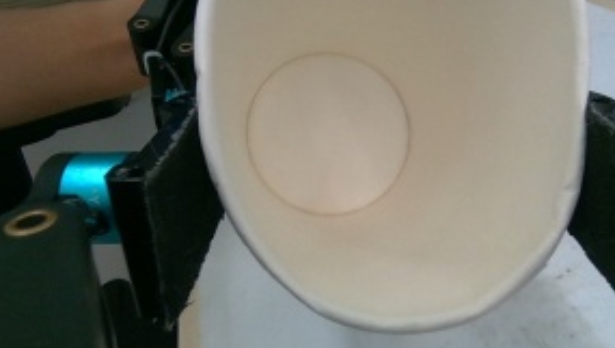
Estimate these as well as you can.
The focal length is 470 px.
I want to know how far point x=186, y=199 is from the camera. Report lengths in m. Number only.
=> 0.089
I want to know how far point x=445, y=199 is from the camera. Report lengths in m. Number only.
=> 0.118
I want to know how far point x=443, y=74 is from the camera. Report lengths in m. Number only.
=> 0.123
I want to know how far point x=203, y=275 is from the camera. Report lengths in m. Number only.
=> 0.310
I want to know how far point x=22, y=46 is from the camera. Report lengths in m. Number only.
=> 0.319
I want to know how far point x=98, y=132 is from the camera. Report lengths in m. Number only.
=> 1.962
